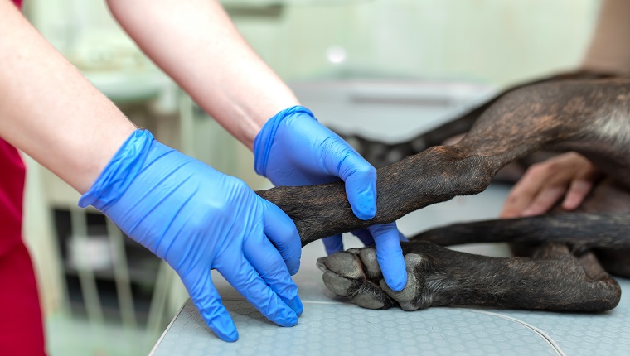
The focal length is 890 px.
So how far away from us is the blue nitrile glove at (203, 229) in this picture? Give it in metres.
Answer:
Approximately 0.672 metres
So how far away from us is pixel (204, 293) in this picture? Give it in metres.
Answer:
Approximately 0.679 metres
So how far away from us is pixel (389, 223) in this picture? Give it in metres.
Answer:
Approximately 0.727 metres
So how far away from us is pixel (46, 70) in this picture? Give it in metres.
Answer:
Approximately 0.651 metres
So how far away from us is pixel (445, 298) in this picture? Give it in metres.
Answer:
Approximately 0.727 metres
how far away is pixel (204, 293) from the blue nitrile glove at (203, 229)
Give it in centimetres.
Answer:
Approximately 4.9 centimetres
